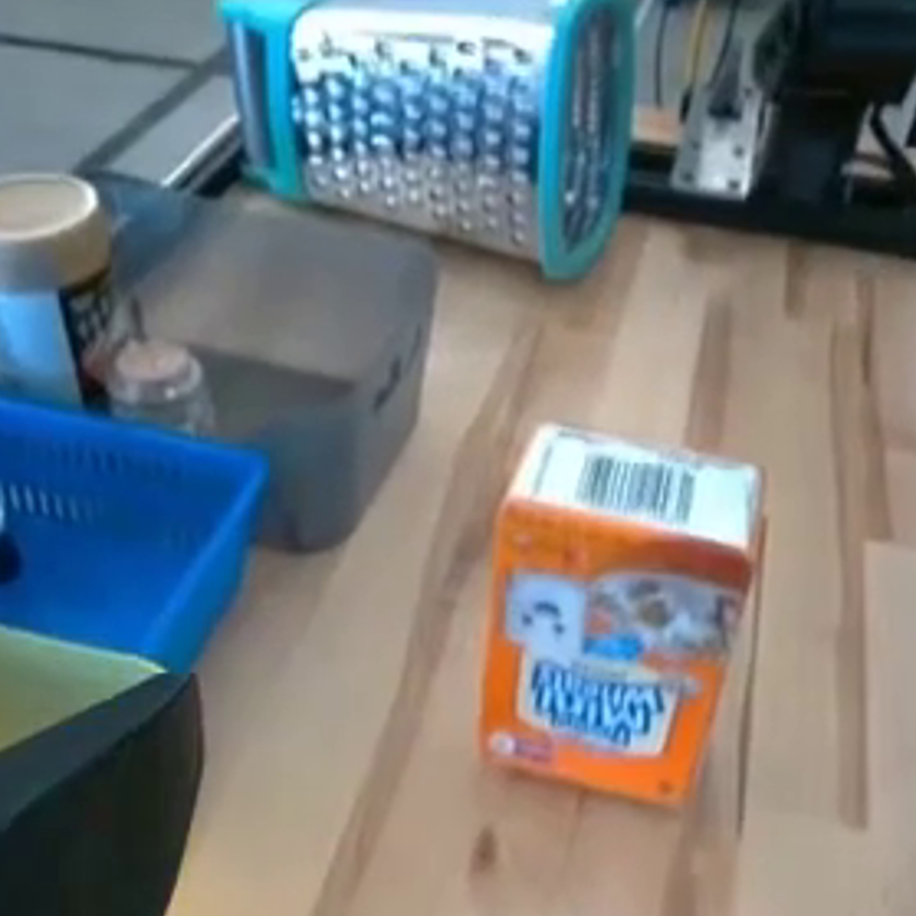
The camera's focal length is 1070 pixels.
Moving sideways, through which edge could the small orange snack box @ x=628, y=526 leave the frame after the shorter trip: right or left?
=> right
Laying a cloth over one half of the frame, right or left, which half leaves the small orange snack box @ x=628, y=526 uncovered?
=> left
